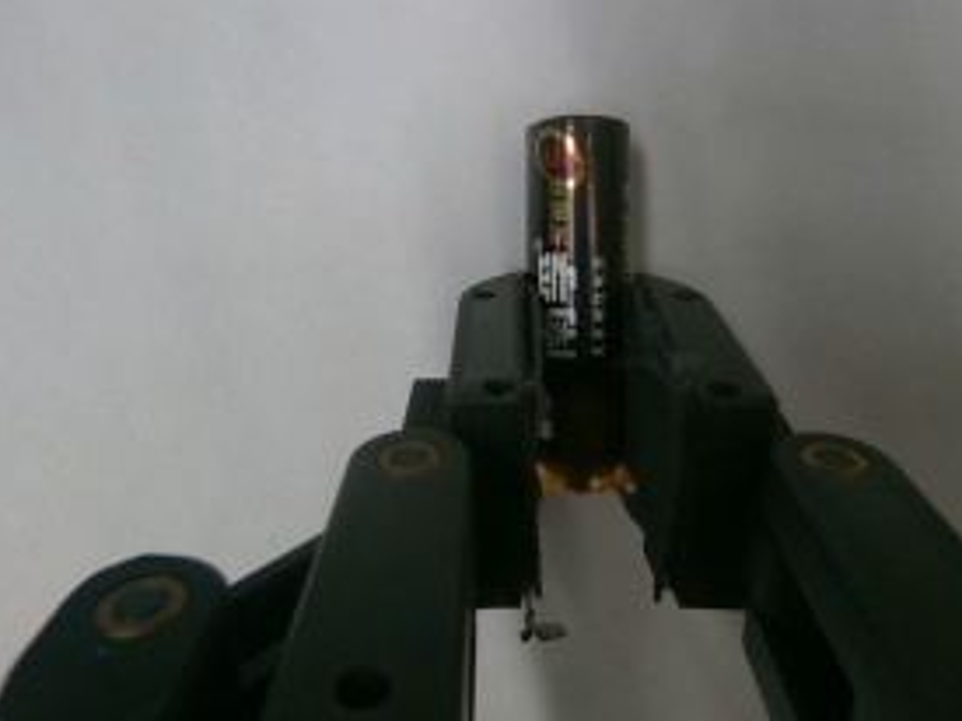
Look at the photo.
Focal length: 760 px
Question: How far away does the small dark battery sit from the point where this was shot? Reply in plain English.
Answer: 8.8 cm.

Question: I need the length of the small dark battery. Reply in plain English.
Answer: I make the small dark battery about 4.4 cm.

